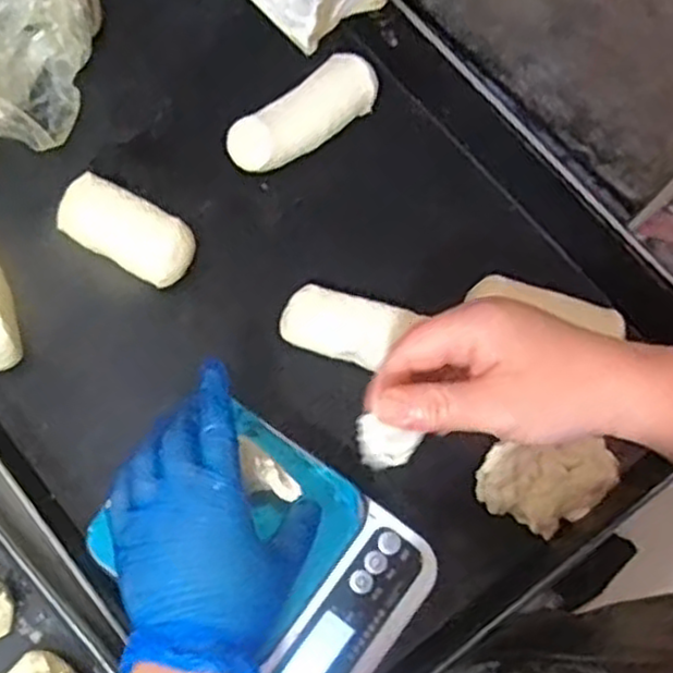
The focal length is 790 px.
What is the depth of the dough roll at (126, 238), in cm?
53.2
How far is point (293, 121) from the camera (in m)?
0.526
